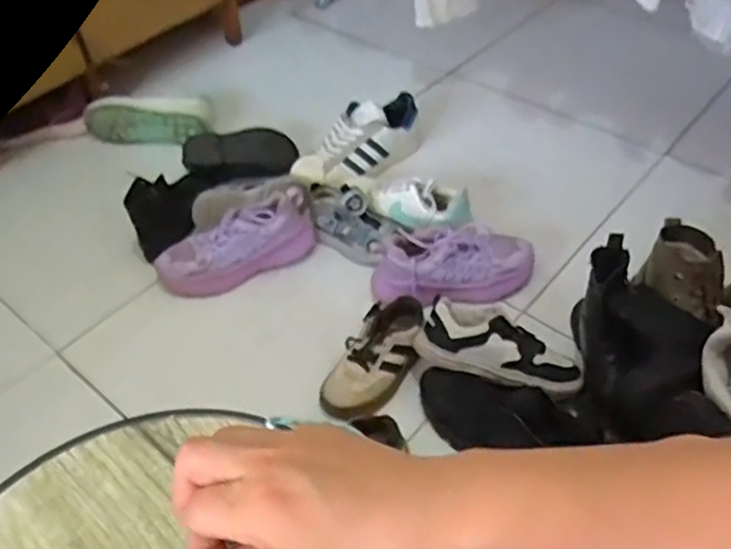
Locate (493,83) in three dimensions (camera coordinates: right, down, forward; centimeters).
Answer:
(27.2, -40.8, 143.1)

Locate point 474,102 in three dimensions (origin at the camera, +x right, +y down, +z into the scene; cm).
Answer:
(23.6, -37.2, 145.8)

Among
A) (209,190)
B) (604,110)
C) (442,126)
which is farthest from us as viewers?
(442,126)

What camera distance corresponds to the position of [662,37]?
1.23 metres

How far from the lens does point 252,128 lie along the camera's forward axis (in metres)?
1.39

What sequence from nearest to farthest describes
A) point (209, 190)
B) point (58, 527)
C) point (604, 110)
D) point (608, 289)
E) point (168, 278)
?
point (58, 527)
point (608, 289)
point (168, 278)
point (209, 190)
point (604, 110)

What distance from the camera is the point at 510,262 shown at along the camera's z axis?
3.419 ft

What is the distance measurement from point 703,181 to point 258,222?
0.81 meters

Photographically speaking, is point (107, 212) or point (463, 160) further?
point (463, 160)

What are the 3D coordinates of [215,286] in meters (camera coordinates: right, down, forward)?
(-0.240, 0.019, 1.074)

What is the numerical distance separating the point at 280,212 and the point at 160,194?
0.23 meters

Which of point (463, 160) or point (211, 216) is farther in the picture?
point (463, 160)

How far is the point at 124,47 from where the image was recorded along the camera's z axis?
1.50m

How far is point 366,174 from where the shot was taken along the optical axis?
124.1 centimetres

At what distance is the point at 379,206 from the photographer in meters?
1.12

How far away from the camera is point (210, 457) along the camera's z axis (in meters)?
0.31

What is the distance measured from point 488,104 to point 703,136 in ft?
1.42

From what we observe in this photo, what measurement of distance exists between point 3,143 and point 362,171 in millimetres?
703

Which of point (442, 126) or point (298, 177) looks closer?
point (298, 177)

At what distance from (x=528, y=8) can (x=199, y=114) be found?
679 mm

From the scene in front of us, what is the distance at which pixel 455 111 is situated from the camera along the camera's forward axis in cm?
147.0

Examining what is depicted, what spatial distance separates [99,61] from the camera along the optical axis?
1.48 metres

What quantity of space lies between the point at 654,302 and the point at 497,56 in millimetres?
727
